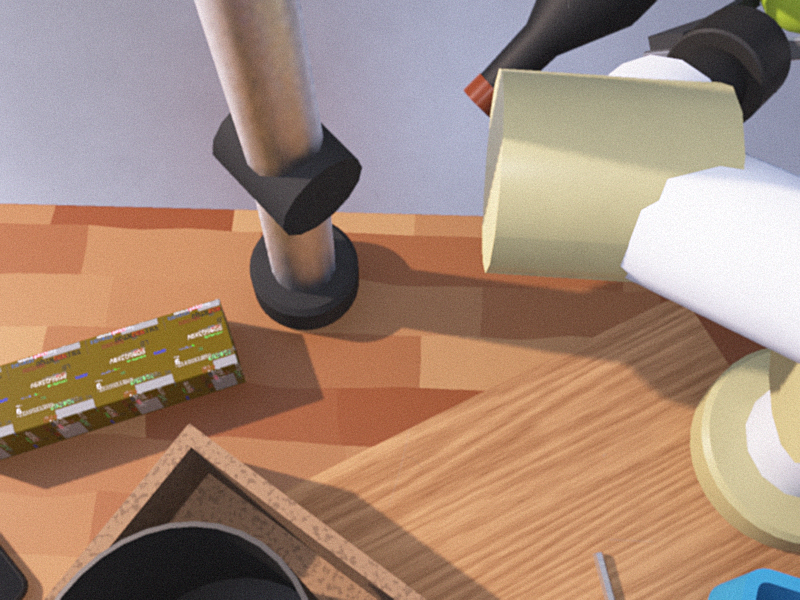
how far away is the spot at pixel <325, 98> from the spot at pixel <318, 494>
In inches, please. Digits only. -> 36.5
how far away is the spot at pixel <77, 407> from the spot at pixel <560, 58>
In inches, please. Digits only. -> 42.5
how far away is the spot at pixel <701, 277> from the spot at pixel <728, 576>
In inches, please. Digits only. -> 11.6
